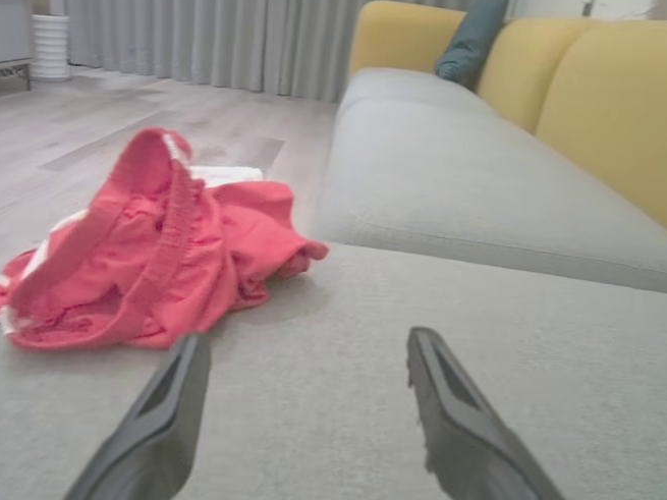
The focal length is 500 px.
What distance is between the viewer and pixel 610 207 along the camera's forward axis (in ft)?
2.83

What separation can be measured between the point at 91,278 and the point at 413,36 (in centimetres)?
278.2

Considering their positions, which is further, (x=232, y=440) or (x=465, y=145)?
(x=465, y=145)

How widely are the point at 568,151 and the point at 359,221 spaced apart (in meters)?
0.94

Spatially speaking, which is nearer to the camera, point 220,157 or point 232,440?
point 232,440

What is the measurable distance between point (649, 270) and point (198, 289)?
2.134 ft

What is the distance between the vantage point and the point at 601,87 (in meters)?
1.29

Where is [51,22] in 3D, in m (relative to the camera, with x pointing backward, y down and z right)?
(-3.003, -1.368, -1.695)

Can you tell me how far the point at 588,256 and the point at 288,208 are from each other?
1.535 ft

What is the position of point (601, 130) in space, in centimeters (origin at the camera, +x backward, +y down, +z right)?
(-123.3, -28.0, 63.2)

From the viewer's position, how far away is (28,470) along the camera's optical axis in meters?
0.22

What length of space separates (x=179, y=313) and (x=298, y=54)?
3767mm

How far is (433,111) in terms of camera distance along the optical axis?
144.6 centimetres

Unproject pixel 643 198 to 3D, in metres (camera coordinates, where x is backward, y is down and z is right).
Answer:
(-0.998, -0.099, 0.598)

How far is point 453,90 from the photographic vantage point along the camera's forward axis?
2140 millimetres

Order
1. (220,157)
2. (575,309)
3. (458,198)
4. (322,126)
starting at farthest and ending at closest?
(322,126)
(220,157)
(458,198)
(575,309)

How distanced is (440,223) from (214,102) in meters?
2.80

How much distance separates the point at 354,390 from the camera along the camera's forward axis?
0.969ft

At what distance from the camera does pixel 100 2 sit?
3.64 meters

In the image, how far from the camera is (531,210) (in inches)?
29.91

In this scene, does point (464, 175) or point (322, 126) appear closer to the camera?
point (464, 175)

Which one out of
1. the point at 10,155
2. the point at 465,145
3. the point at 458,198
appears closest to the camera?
the point at 458,198

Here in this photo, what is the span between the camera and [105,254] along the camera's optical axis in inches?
12.11
